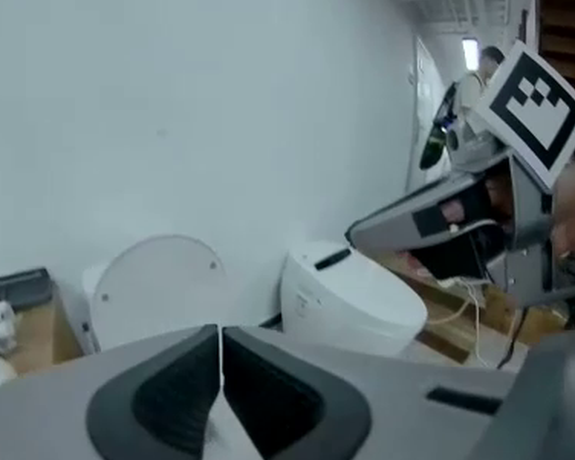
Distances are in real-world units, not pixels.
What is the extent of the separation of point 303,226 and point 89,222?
3.277ft

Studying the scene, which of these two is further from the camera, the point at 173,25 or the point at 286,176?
the point at 286,176

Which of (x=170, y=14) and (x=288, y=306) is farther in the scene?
(x=288, y=306)

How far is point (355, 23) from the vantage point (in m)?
1.231

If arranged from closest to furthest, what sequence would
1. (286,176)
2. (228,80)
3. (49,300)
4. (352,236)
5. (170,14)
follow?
(352,236), (49,300), (170,14), (228,80), (286,176)

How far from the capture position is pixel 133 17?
1.307 feet

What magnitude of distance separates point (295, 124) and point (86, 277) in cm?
100.4

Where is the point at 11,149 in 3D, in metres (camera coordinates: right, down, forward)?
(-0.634, -0.195, 0.277)

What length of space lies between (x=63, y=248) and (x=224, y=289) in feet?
1.559

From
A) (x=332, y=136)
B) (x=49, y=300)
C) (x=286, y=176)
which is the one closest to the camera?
(x=49, y=300)

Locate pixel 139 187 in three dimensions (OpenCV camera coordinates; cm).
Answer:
(-42.4, -12.6, 57.2)

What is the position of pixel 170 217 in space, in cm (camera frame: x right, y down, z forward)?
(-37.3, -3.8, 67.6)

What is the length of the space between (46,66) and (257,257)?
40.45 inches

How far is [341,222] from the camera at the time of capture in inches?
63.08

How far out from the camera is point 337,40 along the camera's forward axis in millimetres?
1117

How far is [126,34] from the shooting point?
0.403 m

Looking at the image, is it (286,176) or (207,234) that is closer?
(207,234)

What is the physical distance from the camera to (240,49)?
0.696 meters

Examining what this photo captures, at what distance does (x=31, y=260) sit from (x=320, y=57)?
1.462 m

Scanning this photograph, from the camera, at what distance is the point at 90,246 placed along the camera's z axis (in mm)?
500

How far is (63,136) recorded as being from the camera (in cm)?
37.2

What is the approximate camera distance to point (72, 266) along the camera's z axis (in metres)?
0.468

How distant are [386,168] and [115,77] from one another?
2091 millimetres
